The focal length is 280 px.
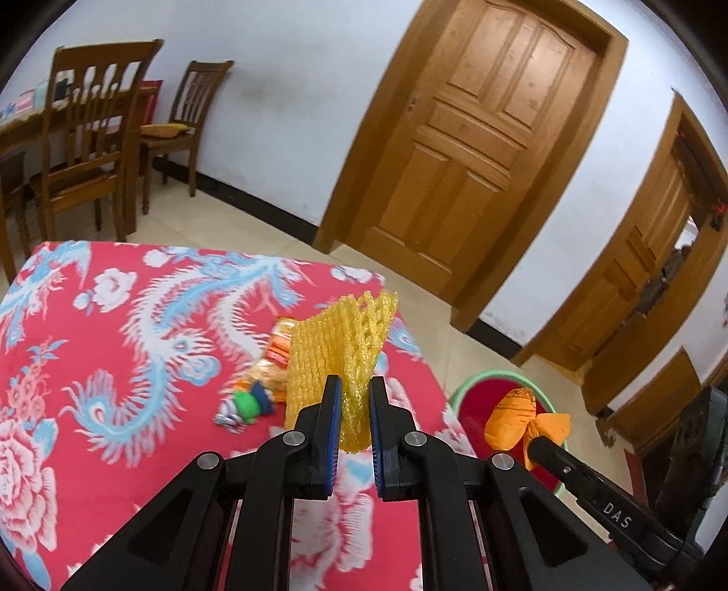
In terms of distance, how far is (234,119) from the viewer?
1.256 metres

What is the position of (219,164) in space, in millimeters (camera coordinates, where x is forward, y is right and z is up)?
(1443, -875, 931)

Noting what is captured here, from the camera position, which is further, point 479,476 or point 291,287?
point 291,287

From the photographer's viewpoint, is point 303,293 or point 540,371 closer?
point 303,293

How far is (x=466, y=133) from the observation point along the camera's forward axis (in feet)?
3.772

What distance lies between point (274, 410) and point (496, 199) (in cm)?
148.2

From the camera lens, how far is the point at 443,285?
5.315ft

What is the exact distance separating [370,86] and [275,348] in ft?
4.355

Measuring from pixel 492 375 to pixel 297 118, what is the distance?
1.451 m

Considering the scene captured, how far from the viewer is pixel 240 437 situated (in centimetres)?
19.5

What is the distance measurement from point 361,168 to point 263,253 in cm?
65.7

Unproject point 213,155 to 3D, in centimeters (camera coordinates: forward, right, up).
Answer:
(141.7, -92.4, 99.8)

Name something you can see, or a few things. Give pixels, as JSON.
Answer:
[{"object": "red flowered tablecloth", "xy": [114, 364]}, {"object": "yellow foam fruit net", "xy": [346, 337]}]

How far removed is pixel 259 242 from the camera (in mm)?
1400

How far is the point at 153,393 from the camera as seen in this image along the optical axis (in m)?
0.184

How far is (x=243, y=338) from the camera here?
10.54 inches

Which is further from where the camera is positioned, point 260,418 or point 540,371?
point 540,371

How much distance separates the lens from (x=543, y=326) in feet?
4.297
